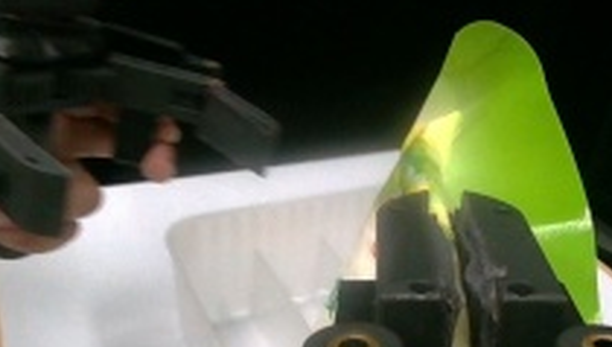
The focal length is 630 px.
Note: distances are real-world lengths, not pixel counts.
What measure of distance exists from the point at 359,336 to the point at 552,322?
2.4 cm

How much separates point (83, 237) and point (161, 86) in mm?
312

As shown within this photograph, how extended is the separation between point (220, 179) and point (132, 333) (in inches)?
9.00

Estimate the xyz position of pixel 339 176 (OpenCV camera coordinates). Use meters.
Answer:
(0.039, 0.004, 0.698)

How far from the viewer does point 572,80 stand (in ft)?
5.466

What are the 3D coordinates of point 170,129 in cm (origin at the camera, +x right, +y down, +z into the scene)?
(-6.0, -1.9, 29.7)

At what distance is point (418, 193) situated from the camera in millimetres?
114

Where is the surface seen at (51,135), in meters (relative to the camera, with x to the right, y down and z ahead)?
(-0.106, -0.015, 0.282)

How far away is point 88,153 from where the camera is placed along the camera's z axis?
312mm

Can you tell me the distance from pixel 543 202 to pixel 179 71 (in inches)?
8.28

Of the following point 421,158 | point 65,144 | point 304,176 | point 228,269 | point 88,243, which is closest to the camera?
point 421,158

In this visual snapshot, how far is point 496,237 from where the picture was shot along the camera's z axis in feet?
0.293

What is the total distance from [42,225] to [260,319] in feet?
0.990

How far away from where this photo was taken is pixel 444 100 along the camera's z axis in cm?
13.1

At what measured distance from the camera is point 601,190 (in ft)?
5.565

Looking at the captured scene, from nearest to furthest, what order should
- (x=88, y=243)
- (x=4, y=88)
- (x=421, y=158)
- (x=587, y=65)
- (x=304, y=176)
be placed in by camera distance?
(x=421, y=158), (x=4, y=88), (x=88, y=243), (x=304, y=176), (x=587, y=65)

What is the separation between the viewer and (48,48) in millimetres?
264

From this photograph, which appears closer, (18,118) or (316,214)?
(18,118)

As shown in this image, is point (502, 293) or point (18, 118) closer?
point (502, 293)

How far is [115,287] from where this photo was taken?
498 mm

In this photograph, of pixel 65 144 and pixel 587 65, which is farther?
pixel 587 65

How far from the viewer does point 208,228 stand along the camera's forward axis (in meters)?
0.437
